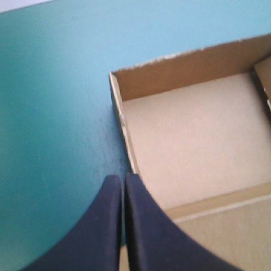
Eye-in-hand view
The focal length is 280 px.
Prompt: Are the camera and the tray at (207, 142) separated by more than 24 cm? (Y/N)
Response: Y

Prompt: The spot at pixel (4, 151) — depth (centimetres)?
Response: The camera is 41.1 cm from the spot at pixel (4, 151).

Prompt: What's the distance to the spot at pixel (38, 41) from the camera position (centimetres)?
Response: 46.4 cm or so.

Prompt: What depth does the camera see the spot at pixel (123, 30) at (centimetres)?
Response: 47.7 cm.

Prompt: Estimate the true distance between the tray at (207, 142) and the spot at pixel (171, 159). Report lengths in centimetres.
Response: 6.1 cm

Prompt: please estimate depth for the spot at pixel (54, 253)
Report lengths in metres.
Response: About 0.066 m.

